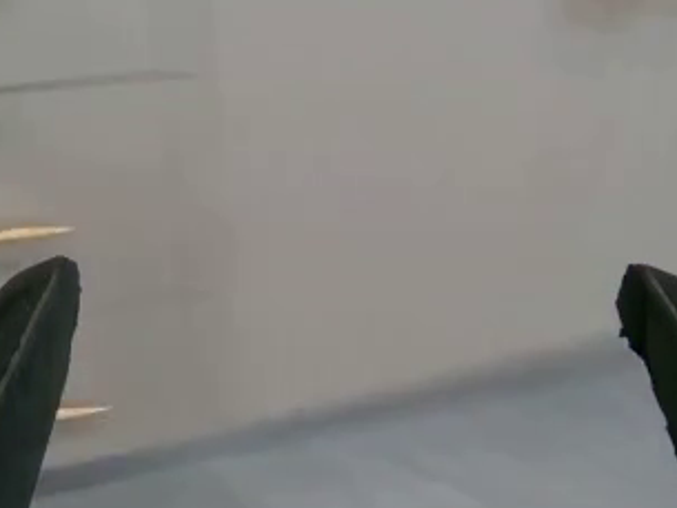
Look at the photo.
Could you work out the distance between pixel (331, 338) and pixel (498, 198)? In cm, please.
24.4 centimetres

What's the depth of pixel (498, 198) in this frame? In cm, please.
80.6 centimetres

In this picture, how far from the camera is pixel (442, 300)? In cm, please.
87.3 centimetres

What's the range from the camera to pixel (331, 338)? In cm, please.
84.1 centimetres

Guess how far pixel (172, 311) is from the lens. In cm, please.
73.0 centimetres

